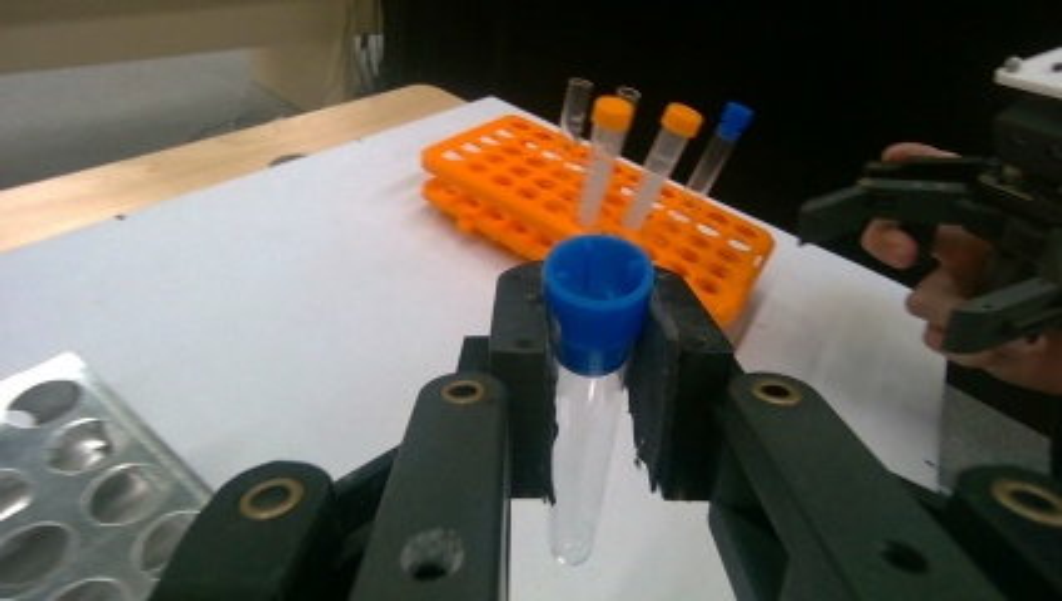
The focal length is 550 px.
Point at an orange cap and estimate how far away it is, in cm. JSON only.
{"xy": [680, 118], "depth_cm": 31.2}
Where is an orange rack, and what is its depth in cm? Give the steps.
Pixel: (507, 166)
Endpoints: (432, 146), (753, 287)
Apparent span = sqrt((753 - 432)^2 + (287 - 146)^2) = 351 px
True span: about 24.5 cm
Distance from the camera = focal length * true span / apparent span = 550 * 24.5 / 351 = 38.4 cm
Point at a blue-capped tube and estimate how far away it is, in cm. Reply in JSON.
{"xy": [599, 276], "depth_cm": 10.2}
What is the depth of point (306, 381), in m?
0.282
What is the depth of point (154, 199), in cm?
40.1
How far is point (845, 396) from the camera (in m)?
0.352
